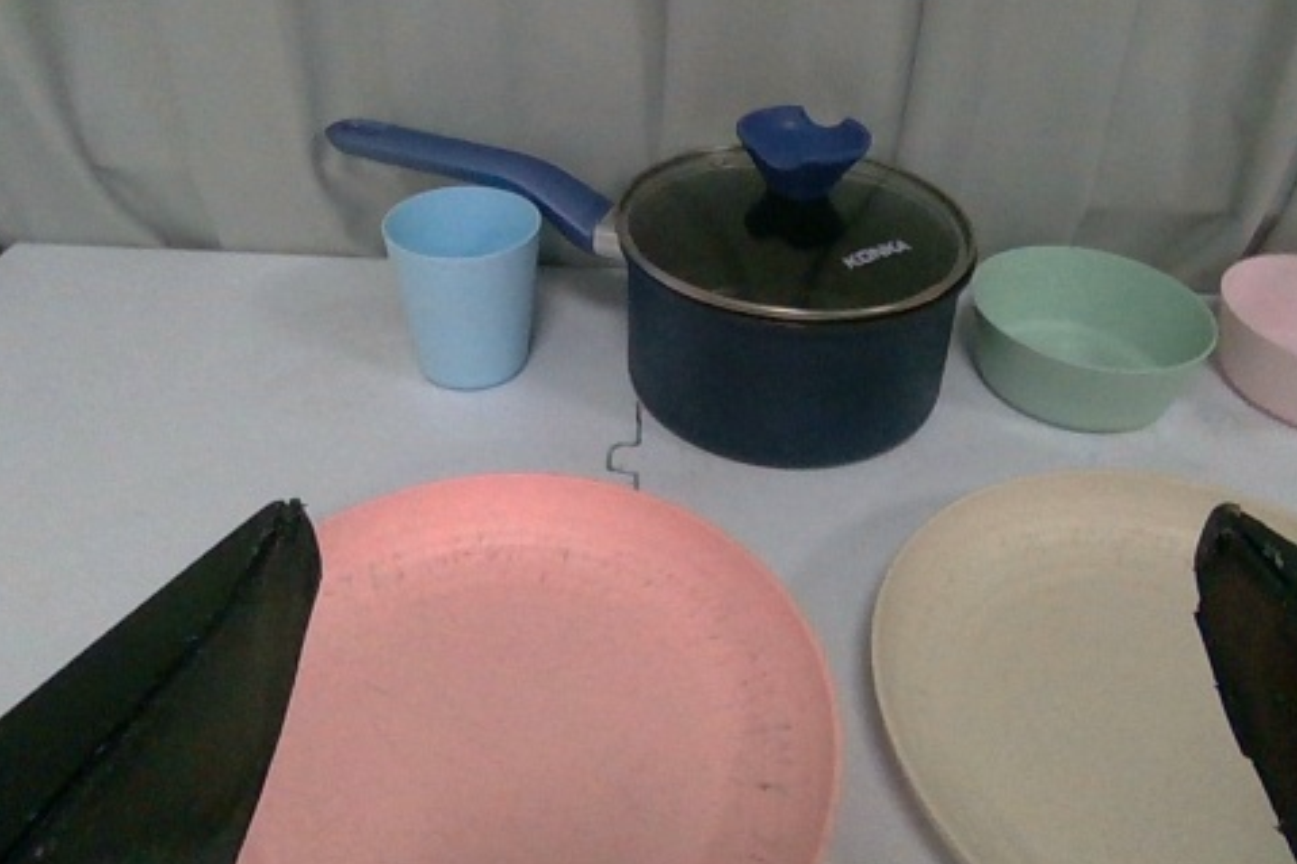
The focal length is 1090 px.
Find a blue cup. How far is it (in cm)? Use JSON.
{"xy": [477, 261], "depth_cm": 50.0}
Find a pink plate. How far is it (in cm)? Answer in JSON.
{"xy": [561, 708], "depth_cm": 38.5}
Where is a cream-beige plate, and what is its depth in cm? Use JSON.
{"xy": [1054, 716], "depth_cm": 38.0}
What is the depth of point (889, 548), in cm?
46.4
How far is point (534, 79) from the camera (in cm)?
56.9
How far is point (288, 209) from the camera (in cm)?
63.7
